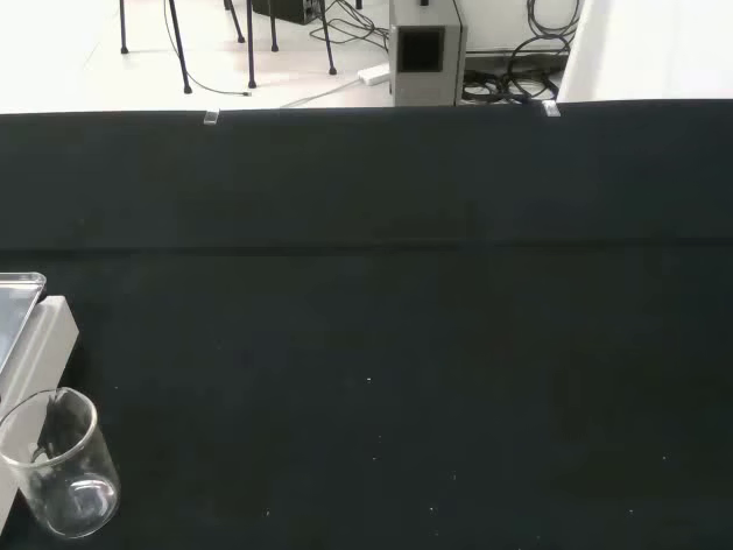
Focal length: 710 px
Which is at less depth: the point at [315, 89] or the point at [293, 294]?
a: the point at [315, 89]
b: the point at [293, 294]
b
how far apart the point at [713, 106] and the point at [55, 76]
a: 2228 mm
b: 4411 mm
a
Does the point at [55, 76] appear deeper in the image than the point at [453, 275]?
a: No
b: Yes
b
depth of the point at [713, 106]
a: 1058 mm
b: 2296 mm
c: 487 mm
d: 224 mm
a
